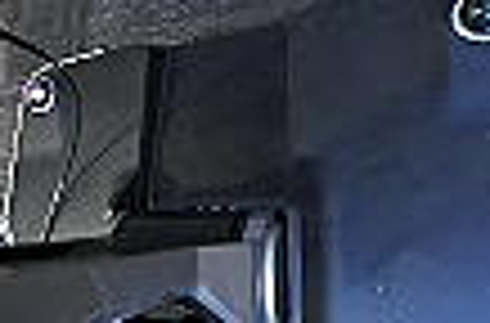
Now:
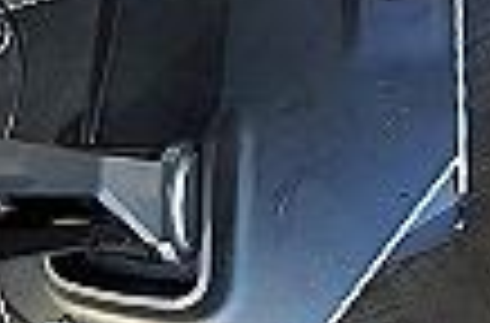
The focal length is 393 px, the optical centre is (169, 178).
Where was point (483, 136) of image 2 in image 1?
out of view
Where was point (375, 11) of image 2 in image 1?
[468, 61]
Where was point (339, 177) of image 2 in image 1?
[445, 246]
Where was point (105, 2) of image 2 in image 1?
[154, 55]
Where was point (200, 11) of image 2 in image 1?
[257, 61]
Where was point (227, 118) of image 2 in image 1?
[304, 180]
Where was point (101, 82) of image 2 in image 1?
[154, 139]
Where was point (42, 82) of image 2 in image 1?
[92, 141]
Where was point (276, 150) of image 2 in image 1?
[365, 215]
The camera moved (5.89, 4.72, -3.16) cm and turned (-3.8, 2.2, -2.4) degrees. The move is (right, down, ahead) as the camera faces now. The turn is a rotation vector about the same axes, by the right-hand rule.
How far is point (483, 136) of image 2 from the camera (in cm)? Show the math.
Match in image 1: out of view, so can't triangulate
Estimated depth ≈ 43.9 cm
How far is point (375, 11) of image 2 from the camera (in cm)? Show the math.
Match in image 1: (468, 61)
Lens distortion: small
Without the rotation = (468, 61) rotated by (3.8, -2.2, 2.4) degrees = (456, 48)
Shift in x = 456 - 375 = 81 px
Pixels from centre = 456 - 169 = 287 px
Depth = (focal length × move right - pixels from centre × move ahead) / shift = (393 × 5.89 - 287 × (-3.16)) / 81 = (2314.77 - (-906.92)) / 81 = 3221.69 / 81 = 39.8 cm
